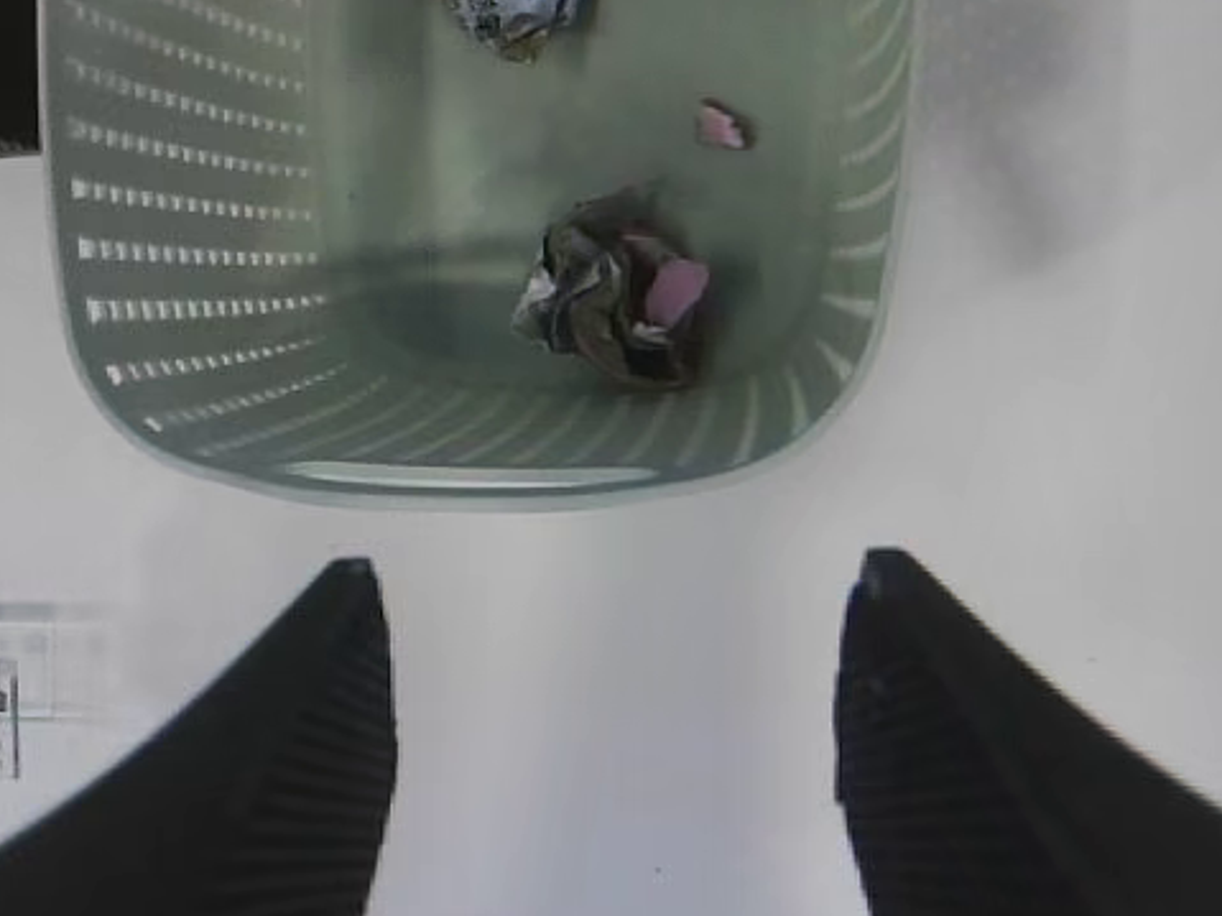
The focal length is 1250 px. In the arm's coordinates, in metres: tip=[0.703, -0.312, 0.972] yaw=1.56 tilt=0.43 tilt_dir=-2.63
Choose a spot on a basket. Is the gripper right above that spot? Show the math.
Basket: at (460, 465)
Going straight down, the gripper lands at: (720, 444)
Error right in the image ~ -0.047 m
Error up in the image ~ -0.006 m
Image right, in the arm's axes = (cos(yaw), sin(yaw)) = (cos(1.56), sin(1.56)) = (0.011, 1.000)
Image up, in the arm's axes = (-sin(yaw), cos(yaw)) = (-1.000, 0.011)
Move = error right * image right + error up * image up = -0.047 * (0.011, 1.000) + (-0.006) * (-1.000, 0.011) = (0.005, -0.047) m
New position = tip + move = (0.703, -0.312) + (0.005, -0.047) = (0.708, -0.359) m
Length of the move = sqrt(0.005**2 + (-0.047)**2) = 0.047 m
Lined up (within 0.02 m)? 0.047 >= 0.02, so no
